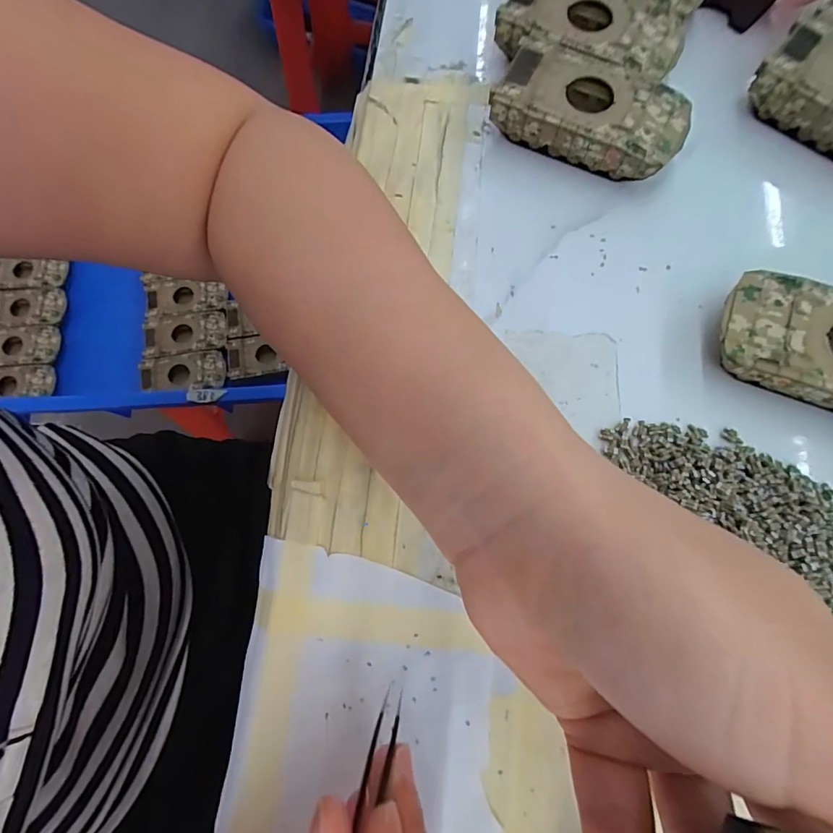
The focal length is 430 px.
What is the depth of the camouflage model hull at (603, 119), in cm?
23.2
